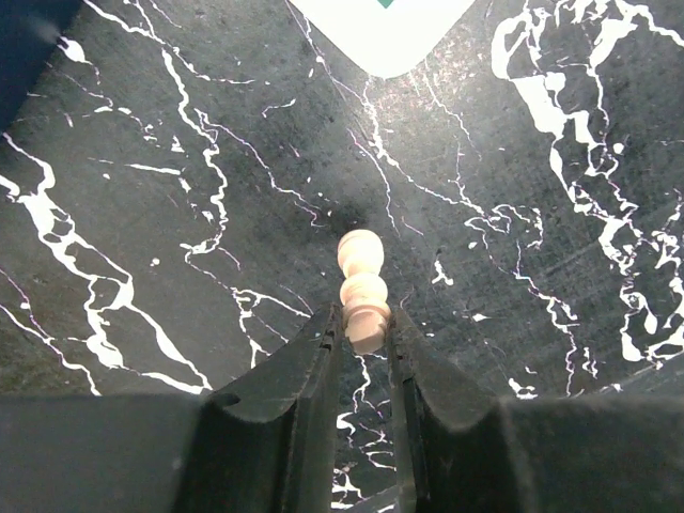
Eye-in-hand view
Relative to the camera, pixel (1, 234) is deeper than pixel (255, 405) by five inches.
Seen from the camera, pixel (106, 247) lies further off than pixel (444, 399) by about five inches.
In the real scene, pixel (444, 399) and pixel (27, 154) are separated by seven inches, point to point.
